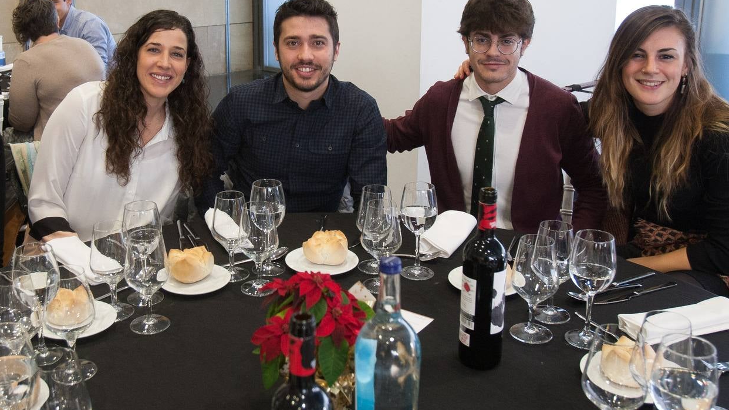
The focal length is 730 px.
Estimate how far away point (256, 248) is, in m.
1.62
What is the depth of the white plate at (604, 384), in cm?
105.9
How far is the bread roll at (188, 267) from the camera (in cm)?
163.3
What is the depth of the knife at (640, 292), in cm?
159.0
